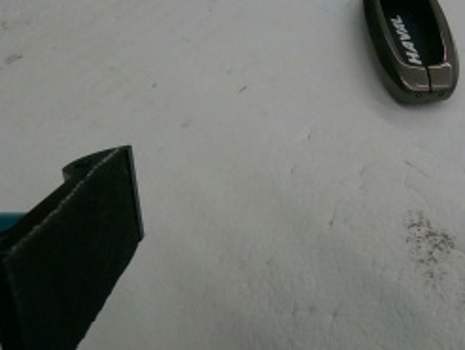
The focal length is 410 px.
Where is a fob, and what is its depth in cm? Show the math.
Position in the image: (409, 27)
Endpoints: (366, 26), (439, 5)
Apparent size = sqrt((439 - 366)^2 + (26 - 5)^2) = 76 px
Actual size ≈ 3.7 cm
Distance = focal length * actual size / apparent size = 410 * 3.7 / 76 = 20.0 cm
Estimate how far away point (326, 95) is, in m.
0.195
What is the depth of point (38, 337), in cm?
6.1
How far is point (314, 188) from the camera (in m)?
0.165
